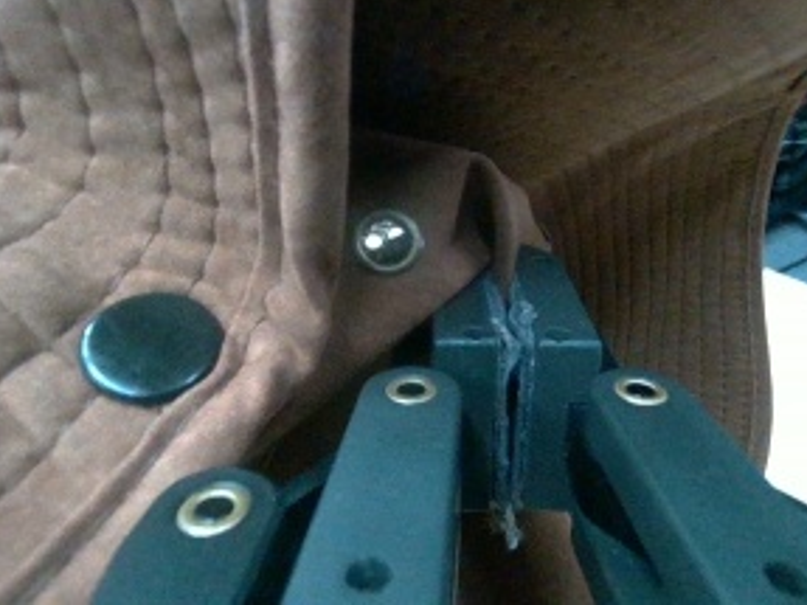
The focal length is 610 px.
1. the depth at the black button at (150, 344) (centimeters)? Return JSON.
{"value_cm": 8.7}
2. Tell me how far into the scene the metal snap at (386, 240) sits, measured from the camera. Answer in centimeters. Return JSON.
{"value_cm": 9.2}
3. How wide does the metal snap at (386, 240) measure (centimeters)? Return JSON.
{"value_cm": 1.0}
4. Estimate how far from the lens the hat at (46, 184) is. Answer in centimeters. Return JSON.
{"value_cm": 10.8}
